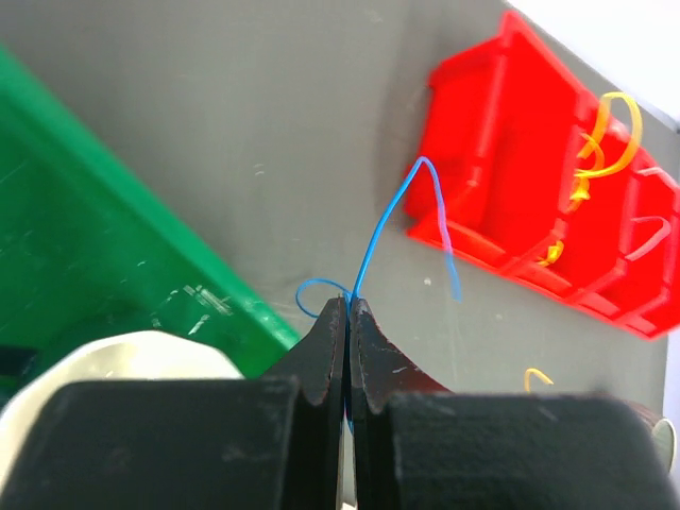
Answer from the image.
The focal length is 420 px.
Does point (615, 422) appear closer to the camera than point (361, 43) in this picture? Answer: Yes
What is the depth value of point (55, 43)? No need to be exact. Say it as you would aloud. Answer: Twenty-two centimetres
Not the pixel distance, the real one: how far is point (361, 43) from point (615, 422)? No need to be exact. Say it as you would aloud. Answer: Thirty-five centimetres
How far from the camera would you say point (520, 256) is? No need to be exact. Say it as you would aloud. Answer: Thirty-seven centimetres
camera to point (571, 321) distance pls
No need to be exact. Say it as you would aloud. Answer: Fifty-two centimetres
